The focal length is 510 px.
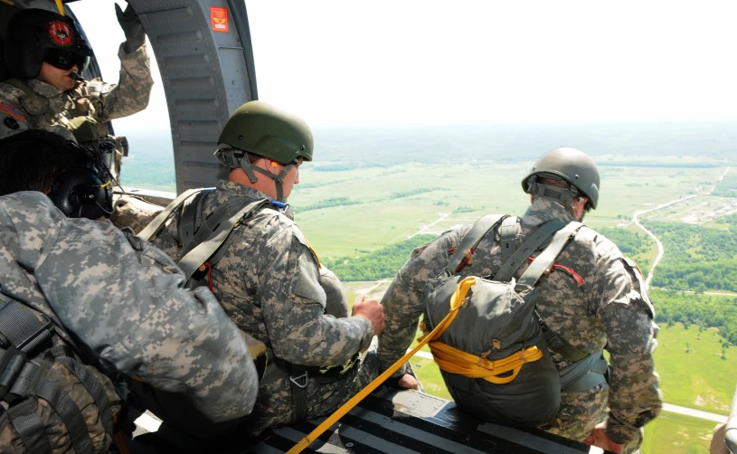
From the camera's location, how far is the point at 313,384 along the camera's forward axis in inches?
97.6

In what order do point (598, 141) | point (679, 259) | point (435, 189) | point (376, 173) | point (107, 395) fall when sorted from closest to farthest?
point (107, 395) → point (679, 259) → point (598, 141) → point (435, 189) → point (376, 173)

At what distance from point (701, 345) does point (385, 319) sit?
15.9m

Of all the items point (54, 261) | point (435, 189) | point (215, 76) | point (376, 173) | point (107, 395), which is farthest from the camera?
point (376, 173)

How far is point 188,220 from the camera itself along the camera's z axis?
2352mm

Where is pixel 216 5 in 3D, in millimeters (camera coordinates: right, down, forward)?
(-1231, -1791, 4148)

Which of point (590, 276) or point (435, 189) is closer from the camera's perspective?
point (590, 276)

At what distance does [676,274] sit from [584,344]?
1798cm

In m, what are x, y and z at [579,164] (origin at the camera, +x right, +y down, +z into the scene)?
(1.10, -0.33, 2.68)

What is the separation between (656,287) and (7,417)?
20553 mm

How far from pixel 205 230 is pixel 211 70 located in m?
2.51

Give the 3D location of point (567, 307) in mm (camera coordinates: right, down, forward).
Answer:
(937, 377, 2412)

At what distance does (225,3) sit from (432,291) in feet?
10.4

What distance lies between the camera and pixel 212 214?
2.27 metres

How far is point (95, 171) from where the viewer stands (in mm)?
2062

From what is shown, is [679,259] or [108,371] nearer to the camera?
[108,371]

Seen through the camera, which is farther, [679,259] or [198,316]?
[679,259]

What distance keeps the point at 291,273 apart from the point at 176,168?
337 cm

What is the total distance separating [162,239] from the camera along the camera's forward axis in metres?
2.40

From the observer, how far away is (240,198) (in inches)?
91.2

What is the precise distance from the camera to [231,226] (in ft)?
6.93

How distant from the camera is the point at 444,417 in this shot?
101 inches

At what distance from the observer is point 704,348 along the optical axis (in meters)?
15.1
